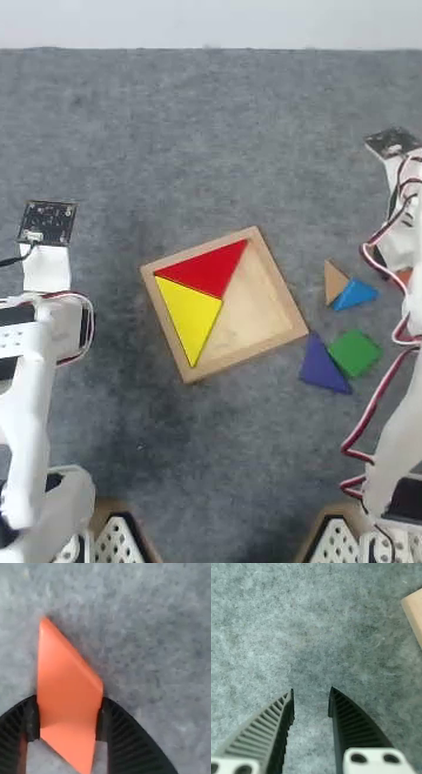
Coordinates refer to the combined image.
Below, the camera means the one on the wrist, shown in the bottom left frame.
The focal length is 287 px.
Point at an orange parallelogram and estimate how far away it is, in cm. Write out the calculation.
Location: (66, 699)
Edge pixels: (36, 696), (103, 699)
Span in the image = sqrt((103 - 36)^2 + (699 - 696)^2) = 67 px
Physical span: about 2.6 cm
Distance = focal length * physical span / span in the image = 287 * 2.6 / 67 = 11.1 cm
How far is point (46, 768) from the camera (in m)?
0.135
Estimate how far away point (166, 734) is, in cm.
12.7
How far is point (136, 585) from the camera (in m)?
0.103
